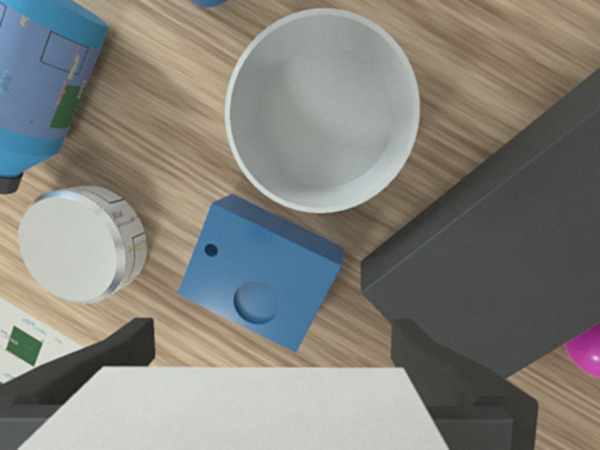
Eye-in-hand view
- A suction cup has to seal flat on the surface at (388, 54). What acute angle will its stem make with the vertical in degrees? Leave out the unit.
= 84
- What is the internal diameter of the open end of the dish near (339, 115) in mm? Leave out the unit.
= 100
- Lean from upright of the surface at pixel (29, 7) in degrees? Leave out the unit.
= 64
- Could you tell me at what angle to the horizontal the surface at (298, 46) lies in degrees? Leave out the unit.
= 74
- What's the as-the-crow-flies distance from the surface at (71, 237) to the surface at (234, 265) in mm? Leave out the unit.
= 120
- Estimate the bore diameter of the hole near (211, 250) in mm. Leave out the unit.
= 9
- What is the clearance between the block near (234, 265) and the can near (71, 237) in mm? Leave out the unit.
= 44
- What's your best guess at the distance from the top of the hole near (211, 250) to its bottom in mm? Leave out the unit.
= 7
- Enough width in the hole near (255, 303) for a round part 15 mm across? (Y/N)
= Y
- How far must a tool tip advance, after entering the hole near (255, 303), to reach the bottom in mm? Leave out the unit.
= 4
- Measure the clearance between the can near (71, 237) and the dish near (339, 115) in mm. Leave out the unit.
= 104
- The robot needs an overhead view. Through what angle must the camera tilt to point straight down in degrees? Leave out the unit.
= 16
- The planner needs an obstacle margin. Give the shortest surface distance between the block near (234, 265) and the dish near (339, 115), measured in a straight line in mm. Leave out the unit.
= 21
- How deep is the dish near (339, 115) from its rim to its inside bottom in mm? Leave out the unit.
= 41
